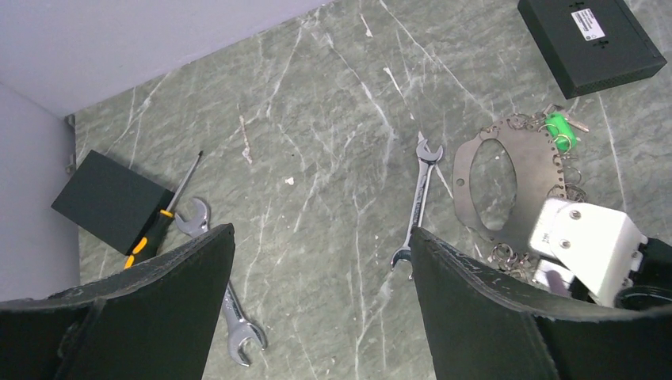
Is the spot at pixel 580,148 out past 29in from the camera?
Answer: No
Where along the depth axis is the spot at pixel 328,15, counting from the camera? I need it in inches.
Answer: 21.0in
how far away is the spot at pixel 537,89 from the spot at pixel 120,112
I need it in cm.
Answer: 61.9cm
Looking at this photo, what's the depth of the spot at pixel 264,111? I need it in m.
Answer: 0.498m
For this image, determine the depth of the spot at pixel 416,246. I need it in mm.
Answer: 139mm
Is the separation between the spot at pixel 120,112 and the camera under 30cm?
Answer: No
